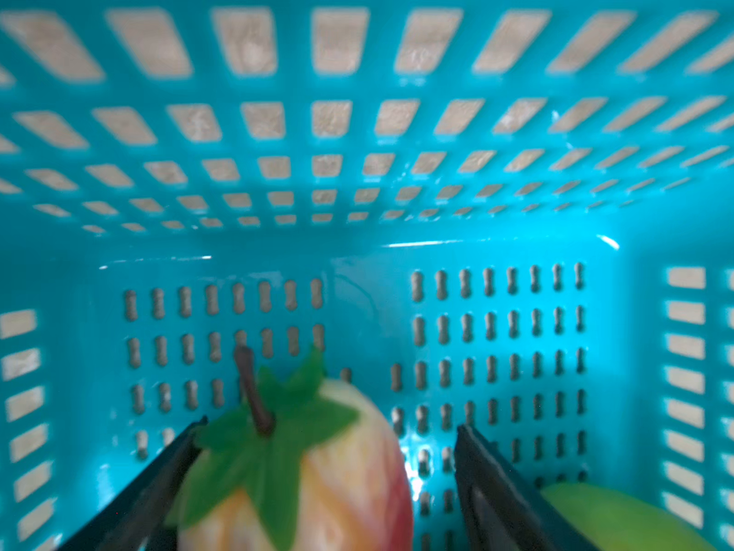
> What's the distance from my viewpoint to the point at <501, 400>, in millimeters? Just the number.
123
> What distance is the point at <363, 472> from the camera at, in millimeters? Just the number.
70
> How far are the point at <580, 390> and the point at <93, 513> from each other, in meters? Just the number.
0.180
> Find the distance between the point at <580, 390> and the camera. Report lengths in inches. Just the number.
5.2
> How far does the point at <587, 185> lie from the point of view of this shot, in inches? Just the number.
3.4
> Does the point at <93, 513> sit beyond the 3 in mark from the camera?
Yes
